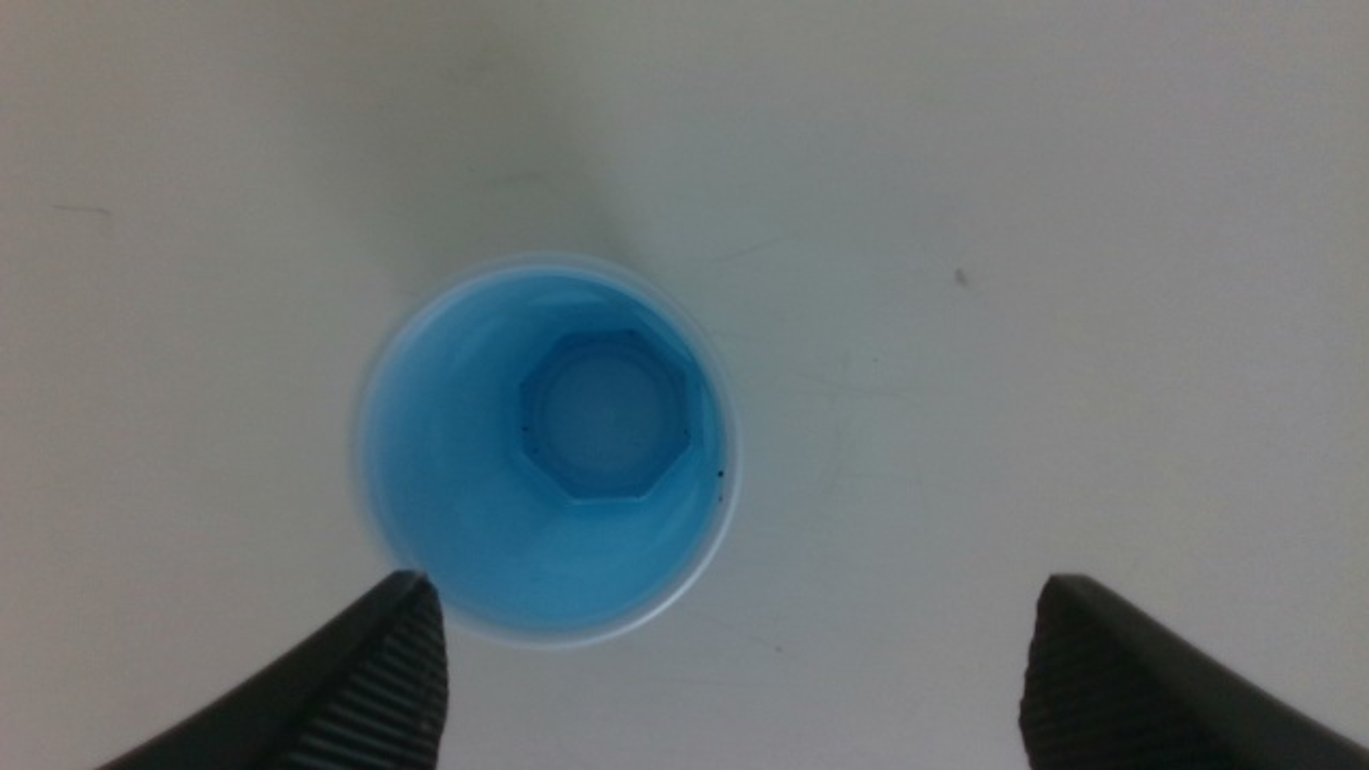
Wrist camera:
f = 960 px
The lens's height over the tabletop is 249 millimetres.
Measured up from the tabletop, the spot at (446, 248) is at 0 millimetres.
